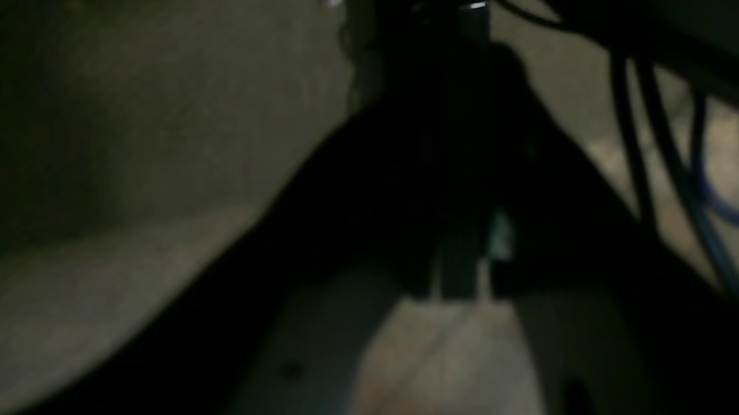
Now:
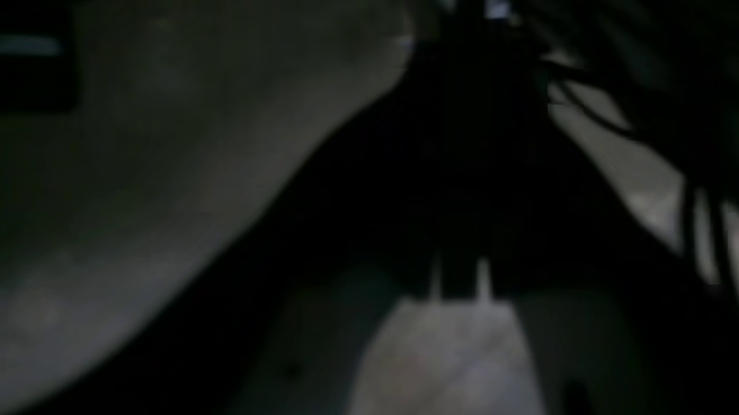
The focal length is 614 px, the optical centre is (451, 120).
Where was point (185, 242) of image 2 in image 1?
[127, 238]
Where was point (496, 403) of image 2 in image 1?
[473, 369]
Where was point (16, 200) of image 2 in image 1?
out of view
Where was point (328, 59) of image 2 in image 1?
[255, 28]
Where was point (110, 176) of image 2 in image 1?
[36, 175]
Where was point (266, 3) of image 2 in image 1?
out of view
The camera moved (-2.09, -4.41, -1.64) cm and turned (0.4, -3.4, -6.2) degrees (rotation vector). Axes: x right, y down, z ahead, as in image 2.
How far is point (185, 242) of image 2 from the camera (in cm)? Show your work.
Same point in image 1: (127, 238)
Lens distortion: small
Corrected for the turn = (127, 238) rotated by (-0.4, 3.4, 6.2) degrees = (161, 206)
Shift in y = 206 - 242 = -36 px
Pixels from centre = 206 - 120 = 86 px
Depth = (focal length * move down - pixels from centre * move ahead) / shift = (614 * (-4.41) - 86 * (-1.64)) / (-36) = (-2707.74 - (-141.04)) / (-36) = -2566.7 / (-36) = 71.3 cm
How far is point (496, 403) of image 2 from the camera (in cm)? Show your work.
Same point in image 1: (473, 369)
Lens distortion: small
Corrected for the turn = (473, 369) rotated by (-0.4, 3.4, 6.2) degrees = (482, 378)
Shift in y = 378 - 403 = -25 px
Pixels from centre = 378 - 120 = 258 px
Depth = (focal length * move down - pixels from centre * move ahead) / shift = (614 * (-4.41) - 258 * (-1.64)) / (-25) = (-2707.74 - (-423.12)) / (-25) = -2284.62 / (-25) = 91.4 cm
